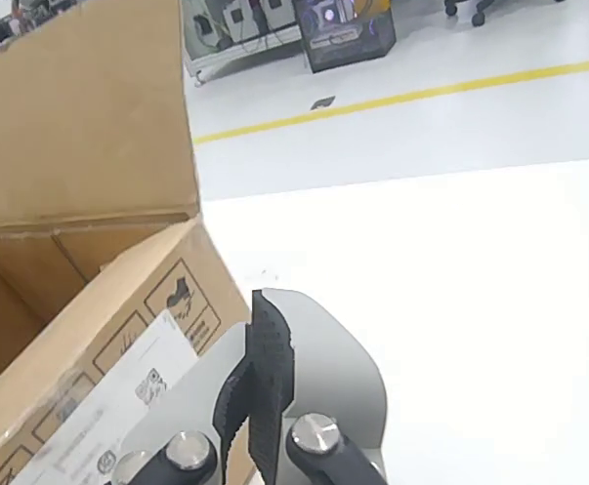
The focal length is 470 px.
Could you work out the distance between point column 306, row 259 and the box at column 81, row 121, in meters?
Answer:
Around 0.235 m.
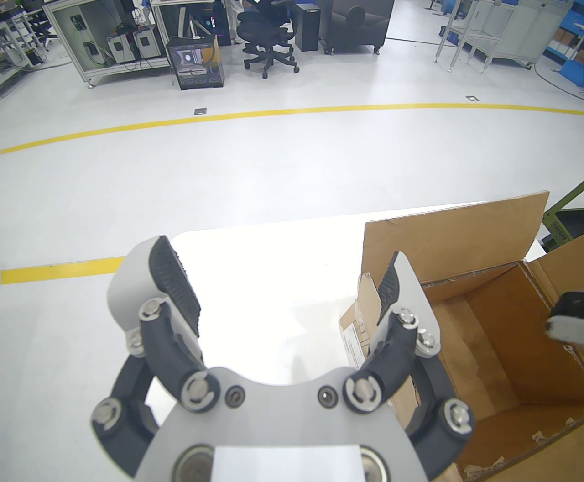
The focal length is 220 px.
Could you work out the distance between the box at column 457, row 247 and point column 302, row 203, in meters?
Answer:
Around 1.172 m.
